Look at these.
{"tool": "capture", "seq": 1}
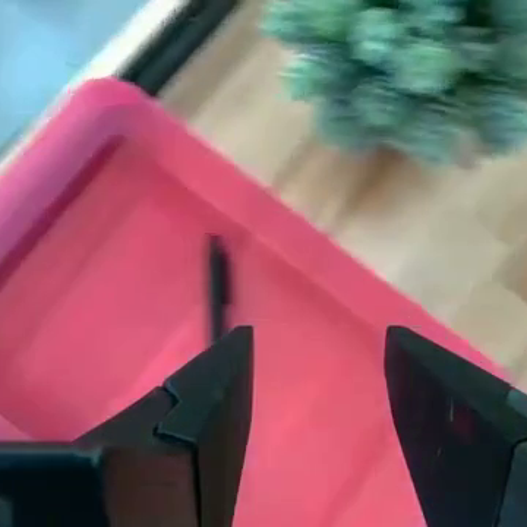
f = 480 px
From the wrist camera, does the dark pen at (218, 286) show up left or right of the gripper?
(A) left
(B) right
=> A
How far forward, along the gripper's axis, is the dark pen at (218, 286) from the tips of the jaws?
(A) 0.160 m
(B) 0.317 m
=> A
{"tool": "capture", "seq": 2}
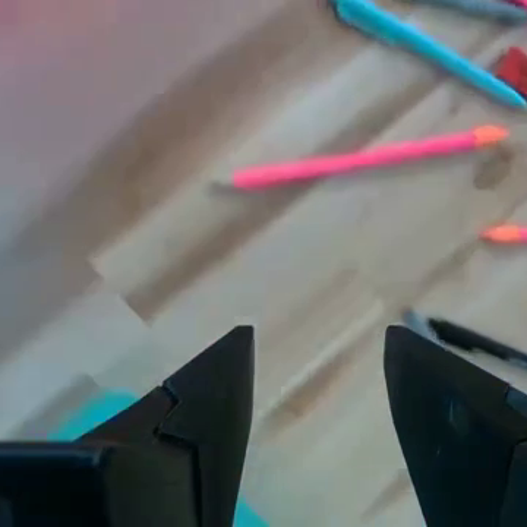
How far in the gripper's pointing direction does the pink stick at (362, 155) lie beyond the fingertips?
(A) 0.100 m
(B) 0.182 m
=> B
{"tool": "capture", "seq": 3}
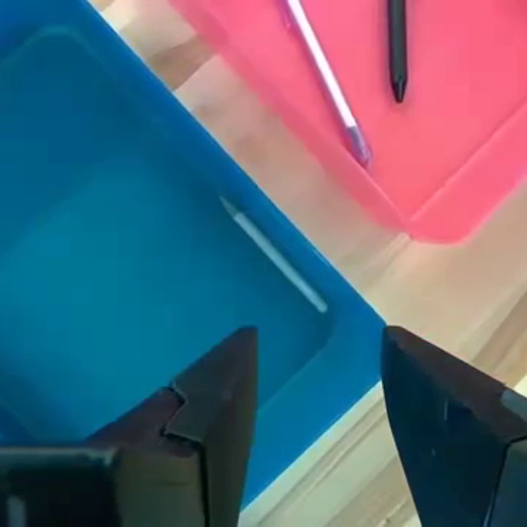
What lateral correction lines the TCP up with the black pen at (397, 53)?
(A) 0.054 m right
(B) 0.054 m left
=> A
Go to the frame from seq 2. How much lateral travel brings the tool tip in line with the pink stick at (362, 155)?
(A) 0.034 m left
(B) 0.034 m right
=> B
